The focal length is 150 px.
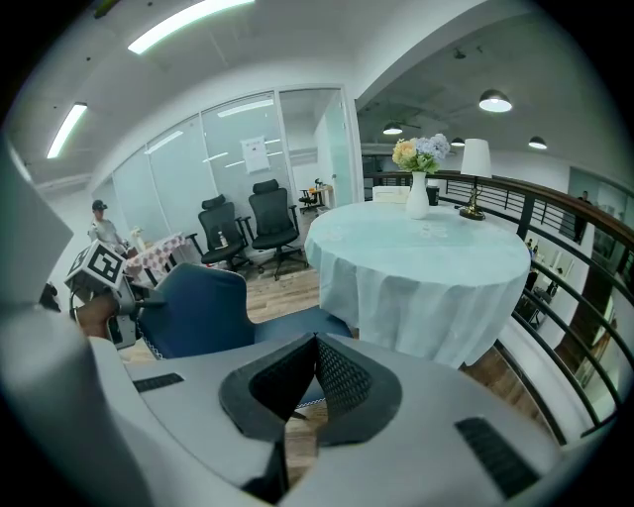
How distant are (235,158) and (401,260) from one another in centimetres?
234.2

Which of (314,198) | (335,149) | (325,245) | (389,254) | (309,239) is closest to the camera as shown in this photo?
(389,254)

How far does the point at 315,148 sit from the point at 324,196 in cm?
166.6

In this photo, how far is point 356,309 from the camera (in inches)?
18.04

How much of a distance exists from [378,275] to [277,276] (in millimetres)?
1533

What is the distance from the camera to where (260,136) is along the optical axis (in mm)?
1616

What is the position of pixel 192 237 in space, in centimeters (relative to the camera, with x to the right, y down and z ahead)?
(-139.1, -24.7, 138.2)

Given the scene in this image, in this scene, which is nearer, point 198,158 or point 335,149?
point 198,158

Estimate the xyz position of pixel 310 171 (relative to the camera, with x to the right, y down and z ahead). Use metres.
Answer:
(-0.218, -2.877, 4.505)

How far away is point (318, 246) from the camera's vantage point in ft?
1.61

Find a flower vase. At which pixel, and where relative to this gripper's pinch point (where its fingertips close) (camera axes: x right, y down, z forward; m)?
(418,173), offset (0.423, -0.404, 0.390)

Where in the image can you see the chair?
(193, 308)

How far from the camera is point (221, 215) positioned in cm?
176.3

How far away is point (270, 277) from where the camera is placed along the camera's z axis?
5.646 feet

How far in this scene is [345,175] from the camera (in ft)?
7.54

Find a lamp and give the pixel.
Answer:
[475, 169]

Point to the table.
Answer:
[421, 262]

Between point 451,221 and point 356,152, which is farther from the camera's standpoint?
point 356,152

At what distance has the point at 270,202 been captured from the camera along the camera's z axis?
182.9 centimetres

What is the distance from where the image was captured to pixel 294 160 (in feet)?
13.95

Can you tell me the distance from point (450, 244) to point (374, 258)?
25.6 cm
